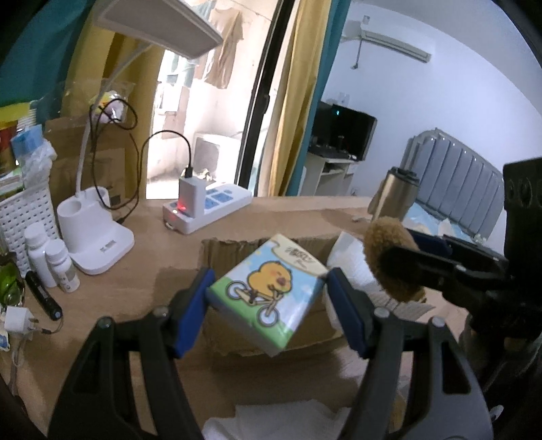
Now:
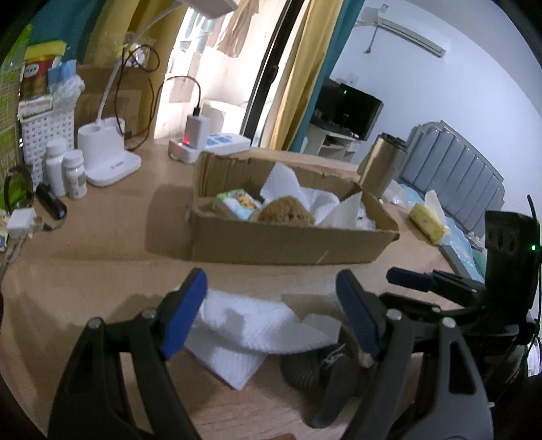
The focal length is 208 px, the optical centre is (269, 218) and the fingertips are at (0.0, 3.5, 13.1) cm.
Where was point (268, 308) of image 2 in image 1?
[299, 410]
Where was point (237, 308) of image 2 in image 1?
[270, 423]
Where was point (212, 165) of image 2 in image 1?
[217, 252]
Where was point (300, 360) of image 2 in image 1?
out of view
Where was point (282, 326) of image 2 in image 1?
[316, 426]
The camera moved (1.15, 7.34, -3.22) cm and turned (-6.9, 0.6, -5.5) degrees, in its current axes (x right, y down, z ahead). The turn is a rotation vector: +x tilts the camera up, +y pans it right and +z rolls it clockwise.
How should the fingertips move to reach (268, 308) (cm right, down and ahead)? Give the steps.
Same point in image 1: (299, 410)
Lens distortion: too large to triangulate
Depth by eye ≈ 17.4 cm
Right of the camera ≈ -0.1 cm
Down from the camera ≈ 8.0 cm
Offset = (right, down, depth) - fingertips = (-0.1, 8.0, 17.4) - (0.0, 3.5, 13.1) = (-0.1, 4.5, 4.3) cm
Between the fingers? no
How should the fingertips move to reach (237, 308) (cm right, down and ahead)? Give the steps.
Same point in image 1: (270, 423)
Lens distortion: too large to triangulate
Depth by eye ≈ 15.3 cm
Right of the camera ≈ -2.5 cm
Down from the camera ≈ 7.1 cm
Offset = (right, down, depth) - fingertips = (-2.5, 7.1, 15.3) - (0.0, 3.5, 13.1) = (-2.5, 3.6, 2.2) cm
Between the fingers? no
